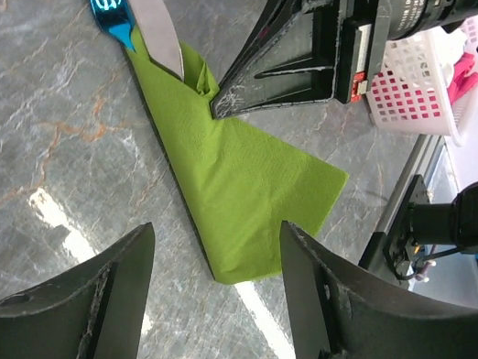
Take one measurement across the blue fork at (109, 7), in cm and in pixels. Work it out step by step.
True size ≈ 2.2 cm
Edge pixels: (94, 13), (127, 2)
Apparent size = √((127 - 94)² + (13 - 2)²) = 35 px
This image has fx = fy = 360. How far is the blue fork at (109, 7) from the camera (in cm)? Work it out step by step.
Depth = focal length × true size / apparent size = 360 × 2.2 / 35 = 22.6 cm
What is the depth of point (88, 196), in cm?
21.6
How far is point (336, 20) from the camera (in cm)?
20.5
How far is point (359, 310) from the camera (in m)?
0.07
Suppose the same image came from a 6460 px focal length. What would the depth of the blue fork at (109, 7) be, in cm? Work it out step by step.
Depth = focal length × true size / apparent size = 6460 × 2.2 / 35 = 406.1 cm
